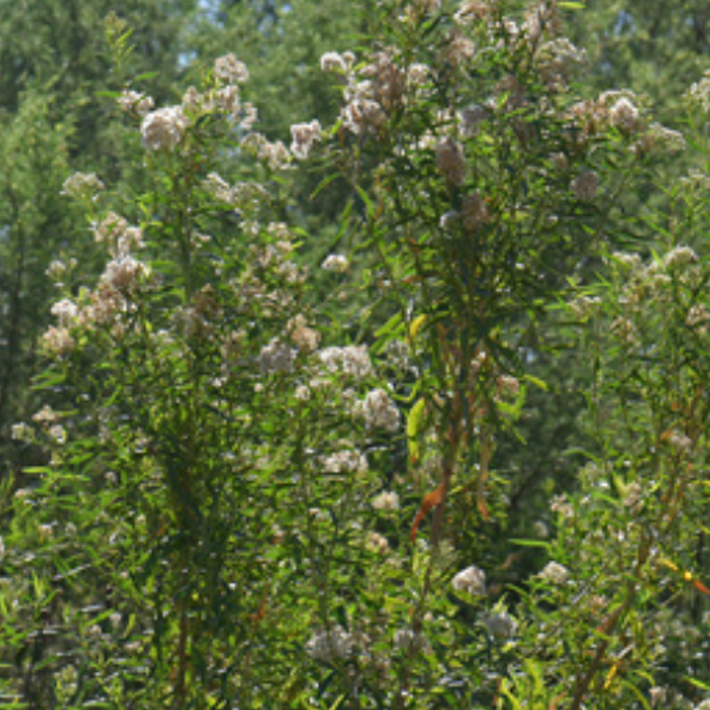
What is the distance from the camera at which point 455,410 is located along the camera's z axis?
6912mm

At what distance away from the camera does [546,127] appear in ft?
23.0

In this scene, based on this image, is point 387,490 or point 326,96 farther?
point 326,96

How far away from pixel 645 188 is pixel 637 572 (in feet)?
49.0

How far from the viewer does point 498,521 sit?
8.29 m

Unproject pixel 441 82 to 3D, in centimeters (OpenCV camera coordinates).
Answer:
(20, -63, 713)

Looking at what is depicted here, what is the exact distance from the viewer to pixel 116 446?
7.00 m

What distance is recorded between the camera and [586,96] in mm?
7884

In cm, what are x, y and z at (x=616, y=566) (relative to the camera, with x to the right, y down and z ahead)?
(58, 47, 688)

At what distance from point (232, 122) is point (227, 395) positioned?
69 centimetres

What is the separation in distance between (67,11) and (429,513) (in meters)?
17.3

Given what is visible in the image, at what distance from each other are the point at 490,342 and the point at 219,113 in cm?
90

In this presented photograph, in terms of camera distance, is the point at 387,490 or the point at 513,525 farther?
the point at 513,525

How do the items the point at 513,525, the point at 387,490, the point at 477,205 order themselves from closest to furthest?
the point at 477,205 → the point at 387,490 → the point at 513,525

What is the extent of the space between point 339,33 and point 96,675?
12725mm

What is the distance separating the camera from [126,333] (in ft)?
22.9

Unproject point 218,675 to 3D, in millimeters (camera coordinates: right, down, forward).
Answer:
(-302, 706, 6786)

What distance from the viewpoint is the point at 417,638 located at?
22.4 ft

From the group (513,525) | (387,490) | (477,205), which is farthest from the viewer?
(513,525)

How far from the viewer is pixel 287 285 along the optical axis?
23.7 ft

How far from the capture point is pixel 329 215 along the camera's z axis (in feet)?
64.7

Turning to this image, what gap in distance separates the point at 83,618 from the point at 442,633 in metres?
1.98

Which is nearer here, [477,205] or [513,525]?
[477,205]
